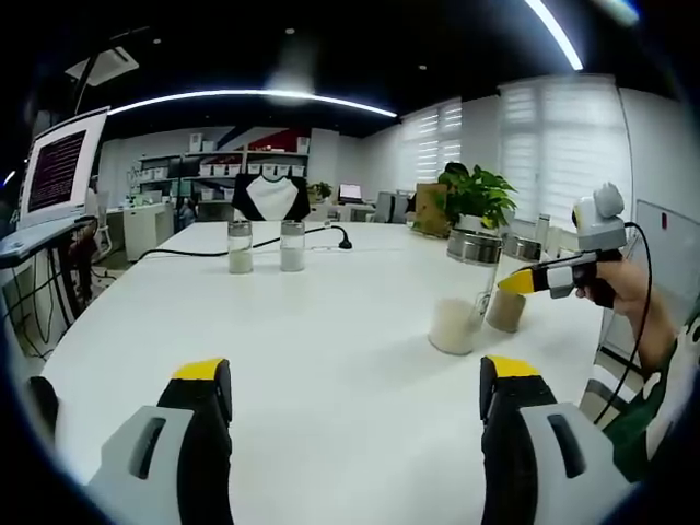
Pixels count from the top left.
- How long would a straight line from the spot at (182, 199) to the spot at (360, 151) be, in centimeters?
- It's about 413.3 centimeters.
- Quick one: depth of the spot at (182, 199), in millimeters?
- Somewhere near 3171 millimeters.
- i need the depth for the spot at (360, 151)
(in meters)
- Approximately 5.195 meters.
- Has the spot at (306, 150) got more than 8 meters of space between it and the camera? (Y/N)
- N
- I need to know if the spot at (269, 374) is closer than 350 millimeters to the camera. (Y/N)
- Y
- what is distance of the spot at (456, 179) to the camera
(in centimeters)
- The depth is 90.8 centimeters.
